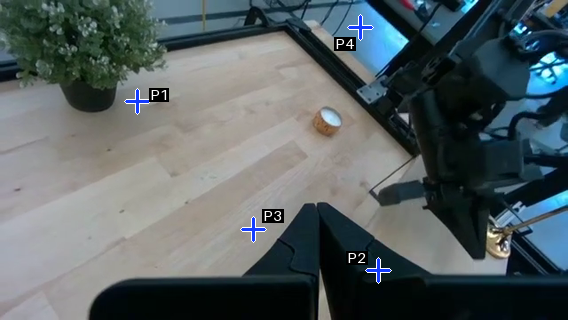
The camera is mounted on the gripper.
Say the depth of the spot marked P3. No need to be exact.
Roughly 45 cm.
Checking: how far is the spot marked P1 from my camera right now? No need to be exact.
Roughly 49 cm.
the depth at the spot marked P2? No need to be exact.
Roughly 6 cm.
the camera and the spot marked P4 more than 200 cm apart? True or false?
True.
